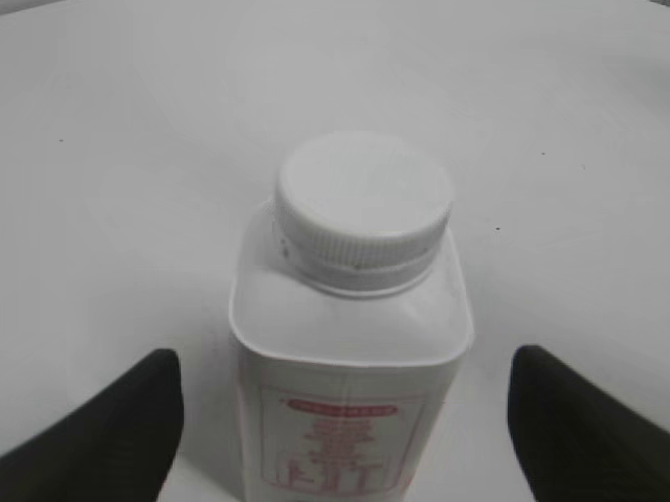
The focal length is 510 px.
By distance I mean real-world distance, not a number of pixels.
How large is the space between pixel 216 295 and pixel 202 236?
0.119ft

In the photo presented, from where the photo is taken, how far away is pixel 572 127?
0.355m

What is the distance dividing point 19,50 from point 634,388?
1.342ft

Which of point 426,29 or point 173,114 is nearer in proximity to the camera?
point 173,114

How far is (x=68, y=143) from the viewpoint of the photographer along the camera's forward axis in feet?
0.929

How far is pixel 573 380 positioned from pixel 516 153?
249mm

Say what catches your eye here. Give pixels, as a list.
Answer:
- bottle (351, 314)

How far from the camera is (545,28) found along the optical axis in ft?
1.593

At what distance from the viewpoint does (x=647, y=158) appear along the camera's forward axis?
1.102ft

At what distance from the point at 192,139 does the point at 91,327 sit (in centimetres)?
13.5

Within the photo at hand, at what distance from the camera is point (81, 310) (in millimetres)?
206

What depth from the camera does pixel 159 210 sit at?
251mm

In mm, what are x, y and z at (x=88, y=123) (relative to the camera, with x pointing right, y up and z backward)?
(-142, 63, -299)

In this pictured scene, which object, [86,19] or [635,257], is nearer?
[635,257]

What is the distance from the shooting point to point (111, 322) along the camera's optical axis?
7.98 inches

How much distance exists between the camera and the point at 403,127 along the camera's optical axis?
334 millimetres

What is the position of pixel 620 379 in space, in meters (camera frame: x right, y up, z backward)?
(0.116, -0.059, -0.212)

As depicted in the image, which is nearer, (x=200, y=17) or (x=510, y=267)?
(x=510, y=267)
